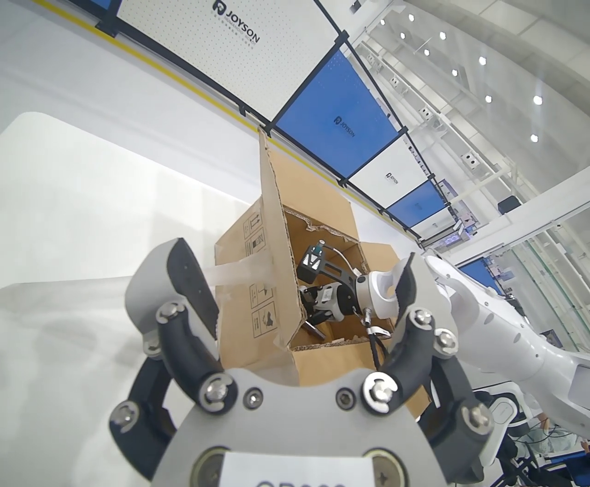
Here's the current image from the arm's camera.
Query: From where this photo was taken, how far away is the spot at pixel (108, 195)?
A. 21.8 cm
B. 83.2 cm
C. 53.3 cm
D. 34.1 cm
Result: D. 34.1 cm
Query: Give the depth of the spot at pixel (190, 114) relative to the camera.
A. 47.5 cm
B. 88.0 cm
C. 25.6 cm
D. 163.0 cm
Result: D. 163.0 cm
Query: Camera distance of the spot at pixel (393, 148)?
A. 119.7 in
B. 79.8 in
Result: A. 119.7 in
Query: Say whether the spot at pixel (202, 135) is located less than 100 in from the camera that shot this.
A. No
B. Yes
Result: B. Yes
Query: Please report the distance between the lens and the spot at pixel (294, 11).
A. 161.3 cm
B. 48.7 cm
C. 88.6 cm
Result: A. 161.3 cm
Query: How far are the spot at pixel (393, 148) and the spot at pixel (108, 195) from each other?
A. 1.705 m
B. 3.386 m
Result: B. 3.386 m
